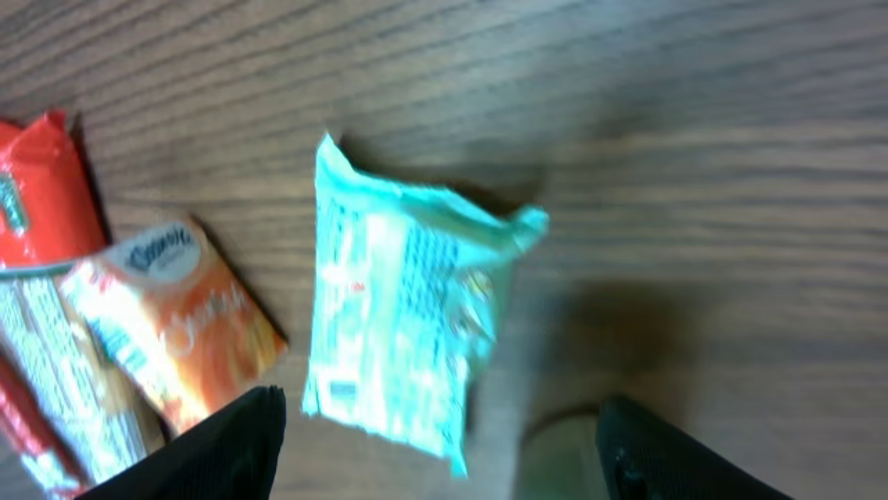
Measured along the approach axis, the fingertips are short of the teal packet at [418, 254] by 62 mm.
